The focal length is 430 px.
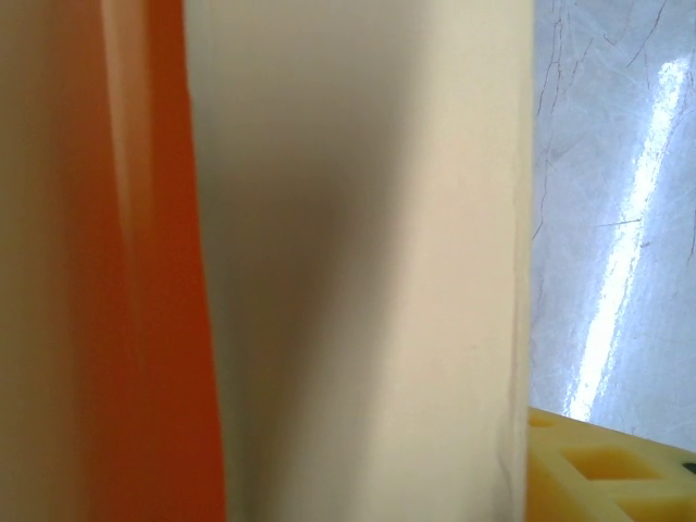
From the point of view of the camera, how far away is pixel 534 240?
0.480 ft

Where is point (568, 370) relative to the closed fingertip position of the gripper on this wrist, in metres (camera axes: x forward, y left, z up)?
(0.056, -0.079, -0.003)

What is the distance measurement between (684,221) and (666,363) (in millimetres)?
49

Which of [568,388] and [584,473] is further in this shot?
[568,388]

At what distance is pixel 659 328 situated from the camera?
14.4cm

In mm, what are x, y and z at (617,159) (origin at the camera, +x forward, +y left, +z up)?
(140, -91, 34)

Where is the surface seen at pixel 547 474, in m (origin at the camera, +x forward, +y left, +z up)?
(0.062, -0.030, -0.031)

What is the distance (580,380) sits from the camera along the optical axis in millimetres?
149

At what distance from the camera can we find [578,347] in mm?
148

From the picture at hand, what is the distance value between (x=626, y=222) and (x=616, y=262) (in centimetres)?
1.4

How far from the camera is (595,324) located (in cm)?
14.6

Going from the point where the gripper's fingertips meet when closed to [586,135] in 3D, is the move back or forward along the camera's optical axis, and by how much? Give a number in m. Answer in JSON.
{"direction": "forward", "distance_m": 0.048}

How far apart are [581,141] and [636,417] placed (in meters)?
0.097

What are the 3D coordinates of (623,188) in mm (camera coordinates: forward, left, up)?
(141, -94, 25)

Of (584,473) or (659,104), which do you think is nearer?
(584,473)

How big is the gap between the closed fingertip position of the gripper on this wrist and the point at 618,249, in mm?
112

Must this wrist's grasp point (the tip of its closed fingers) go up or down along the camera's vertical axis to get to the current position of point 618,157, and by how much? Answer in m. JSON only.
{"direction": "up", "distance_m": 0.070}

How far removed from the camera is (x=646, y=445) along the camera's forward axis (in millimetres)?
69

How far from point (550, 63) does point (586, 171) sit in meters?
0.038

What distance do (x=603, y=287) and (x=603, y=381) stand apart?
3.3 centimetres

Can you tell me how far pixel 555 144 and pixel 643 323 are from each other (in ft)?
0.224

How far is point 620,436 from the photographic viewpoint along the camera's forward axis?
0.072 meters

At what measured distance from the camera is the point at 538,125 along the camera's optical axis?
142mm

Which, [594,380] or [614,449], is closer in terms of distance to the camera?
[614,449]

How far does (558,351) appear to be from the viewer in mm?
149
